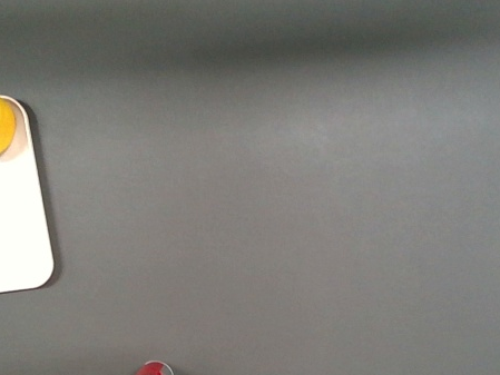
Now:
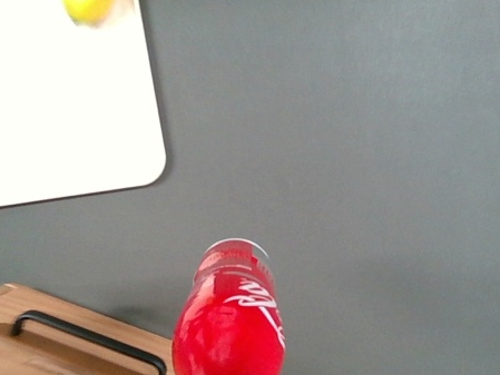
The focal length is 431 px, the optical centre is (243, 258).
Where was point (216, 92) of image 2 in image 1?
[97, 211]
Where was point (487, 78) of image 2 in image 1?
[325, 202]
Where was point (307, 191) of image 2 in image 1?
[177, 294]
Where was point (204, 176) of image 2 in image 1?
[88, 280]
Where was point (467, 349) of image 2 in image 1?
out of view
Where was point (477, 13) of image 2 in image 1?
[311, 151]
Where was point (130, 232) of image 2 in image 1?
[24, 327]
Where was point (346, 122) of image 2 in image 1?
[208, 237]
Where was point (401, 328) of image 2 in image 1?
out of view
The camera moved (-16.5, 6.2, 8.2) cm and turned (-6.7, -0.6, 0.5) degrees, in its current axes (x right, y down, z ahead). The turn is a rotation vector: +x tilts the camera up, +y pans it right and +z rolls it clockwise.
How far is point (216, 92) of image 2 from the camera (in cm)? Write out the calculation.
Same point in image 1: (97, 211)
Lens distortion: small
Without the rotation = (97, 211) rotated by (6.7, 0.6, -0.5) degrees = (99, 161)
Parallax in x = 99 - 216 = -117 px
Pixels from centre = 99 - 243 = -144 px
Depth = (focal length * move right - pixels from centre * move ahead) / parallax = (431 * (-16.5) - (-144) * 8.2) / (-117) = (-7111.5 - (-1180.8)) / (-117) = -5930.7 / (-117) = 50.7 cm
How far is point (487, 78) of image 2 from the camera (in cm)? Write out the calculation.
Same point in image 1: (325, 202)
Lens distortion: small
Without the rotation = (325, 202) rotated by (6.7, 0.6, -0.5) degrees = (331, 149)
Parallax in x = 331 - 487 = -156 px
Pixels from centre = 331 - 243 = 88 px
Depth = (focal length * move right - pixels from centre * move ahead) / parallax = (431 * (-16.5) - 88 * 8.2) / (-156) = (-7111.5 - 721.6) / (-156) = -7833.1 / (-156) = 50.2 cm
